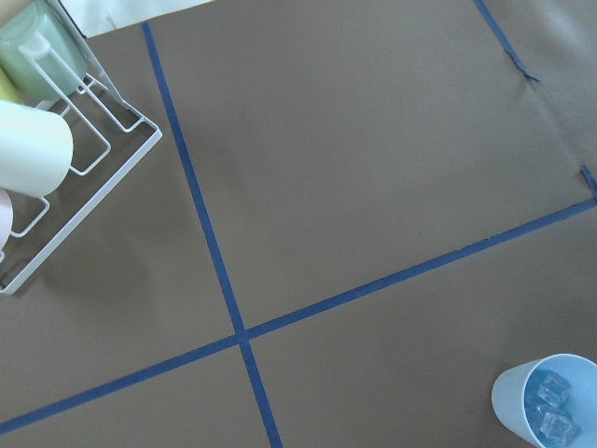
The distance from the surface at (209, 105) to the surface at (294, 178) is 5.3 in.
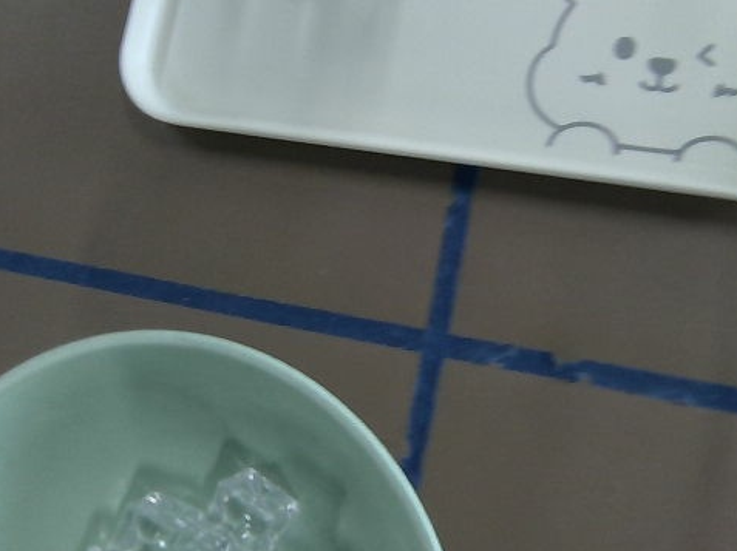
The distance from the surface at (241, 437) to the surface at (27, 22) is 10.8 in.
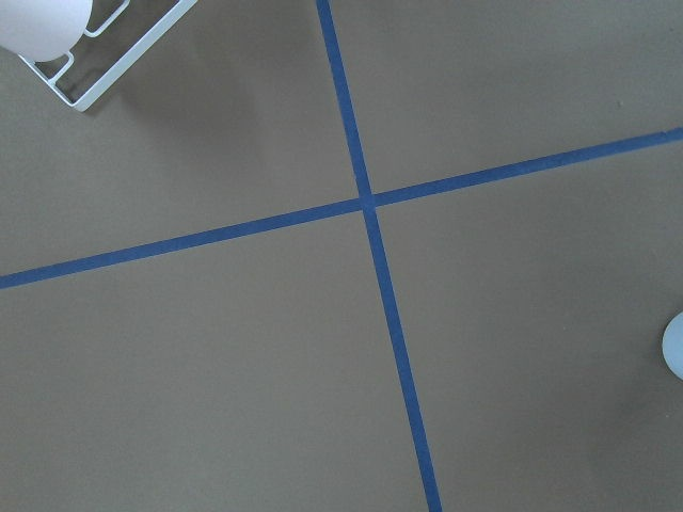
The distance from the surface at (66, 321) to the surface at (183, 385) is 4.1 in.
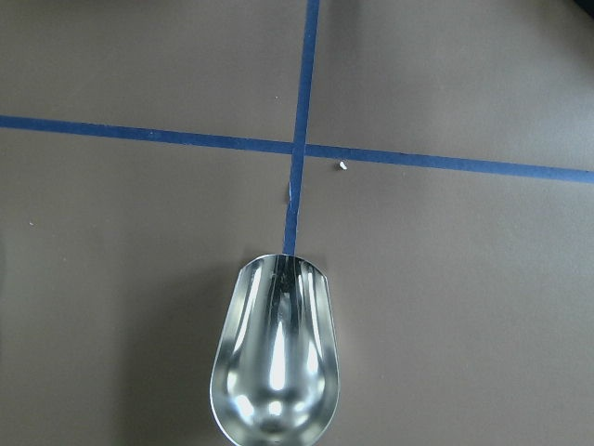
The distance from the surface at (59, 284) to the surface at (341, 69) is 11.6 in.
